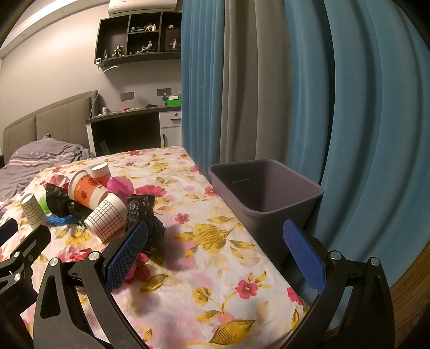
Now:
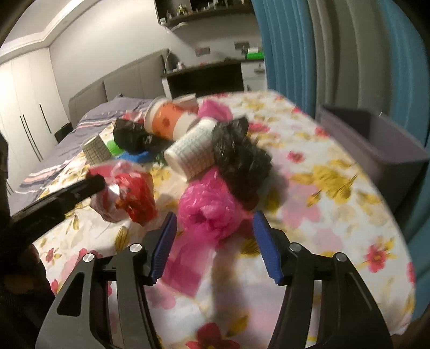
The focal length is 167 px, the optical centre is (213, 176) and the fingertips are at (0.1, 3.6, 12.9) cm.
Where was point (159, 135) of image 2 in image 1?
[79, 203]
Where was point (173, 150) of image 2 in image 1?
[89, 220]
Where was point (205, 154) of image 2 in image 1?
[113, 223]
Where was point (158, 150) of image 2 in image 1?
[80, 215]
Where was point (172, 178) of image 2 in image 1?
[92, 239]
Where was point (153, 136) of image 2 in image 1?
[75, 203]
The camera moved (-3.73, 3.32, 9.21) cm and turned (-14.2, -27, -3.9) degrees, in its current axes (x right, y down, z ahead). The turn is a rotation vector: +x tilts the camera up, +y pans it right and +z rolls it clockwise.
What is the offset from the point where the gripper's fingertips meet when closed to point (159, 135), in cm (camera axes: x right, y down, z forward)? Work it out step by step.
In image 1: (79, 203)
Lens distortion: too large to triangulate
Depth by eye ≈ 26.7 cm
Right of the camera ≈ -9.3 cm
Down from the camera ≈ -6.9 cm
Offset = (right, down, depth) - fingertips = (-9.3, -6.9, 26.7) - (0.1, 3.6, 12.9) = (-9.4, -10.5, 13.8) cm
Would closing now pinch that exact spot? no
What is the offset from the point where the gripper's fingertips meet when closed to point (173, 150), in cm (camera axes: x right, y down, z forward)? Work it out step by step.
In image 1: (89, 220)
Lens distortion: too large to triangulate
Depth by eye ≈ 20.6 cm
Right of the camera ≈ -5.2 cm
Down from the camera ≈ -3.2 cm
Offset = (right, down, depth) - fingertips = (-5.2, -3.2, 20.6) - (0.1, 3.6, 12.9) = (-5.3, -6.8, 7.7) cm
Would closing now pinch that exact spot? no
